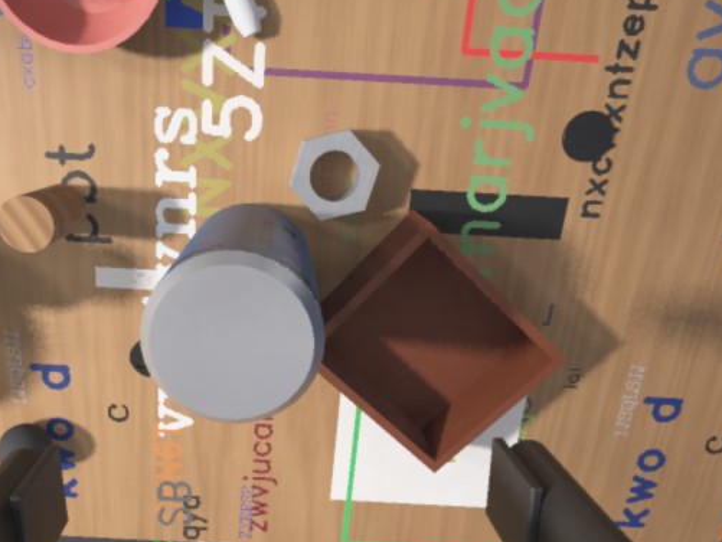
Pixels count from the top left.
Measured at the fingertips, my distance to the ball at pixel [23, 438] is 25 centimeters.
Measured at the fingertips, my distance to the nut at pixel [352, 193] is 19 centimeters.
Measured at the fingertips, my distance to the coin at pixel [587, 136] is 26 centimeters.
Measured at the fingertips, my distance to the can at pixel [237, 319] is 8 centimeters.
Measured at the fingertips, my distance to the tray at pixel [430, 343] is 22 centimeters.
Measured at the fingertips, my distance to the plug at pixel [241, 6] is 23 centimeters.
